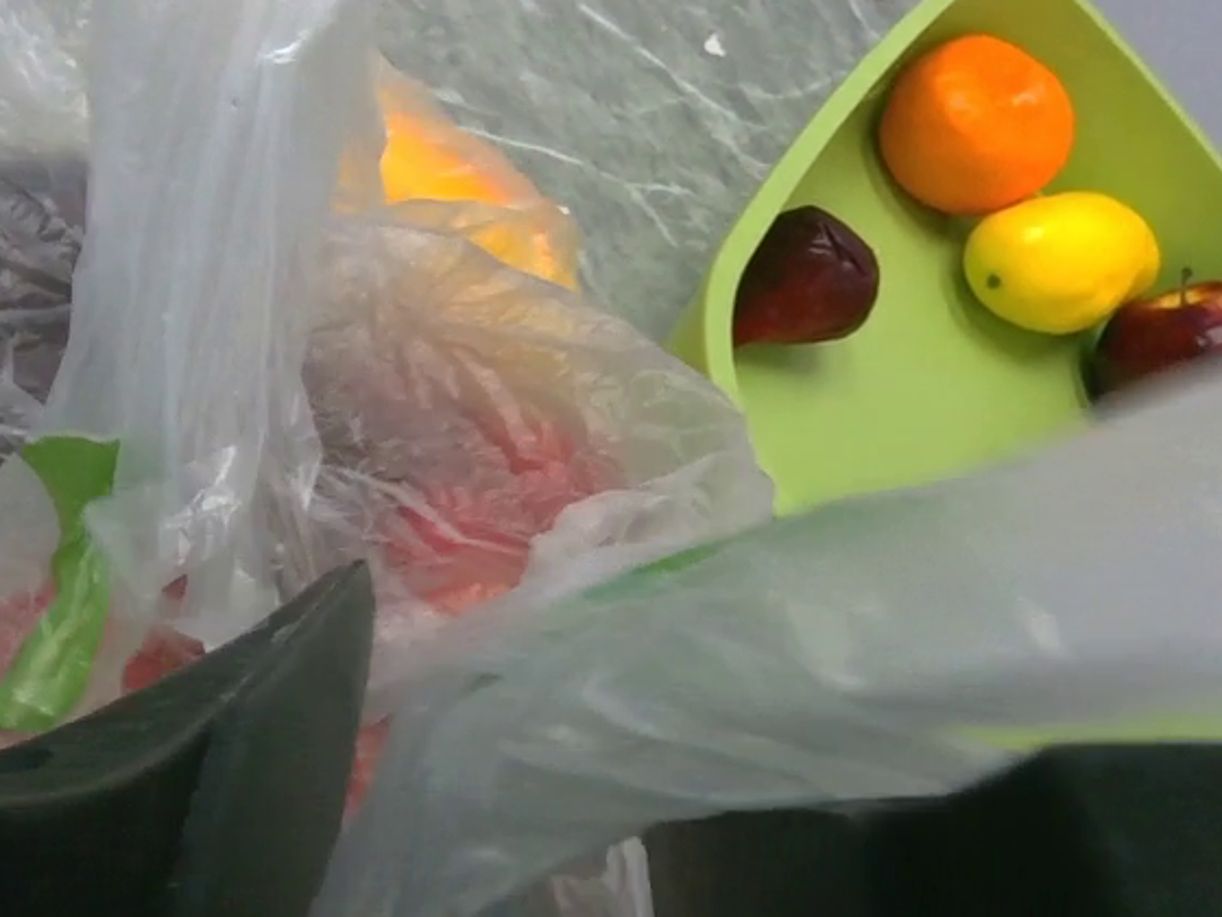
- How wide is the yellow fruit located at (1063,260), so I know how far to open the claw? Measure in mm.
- 60 mm
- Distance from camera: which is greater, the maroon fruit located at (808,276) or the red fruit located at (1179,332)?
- the red fruit
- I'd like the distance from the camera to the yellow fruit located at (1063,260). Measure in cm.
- 40.3 cm
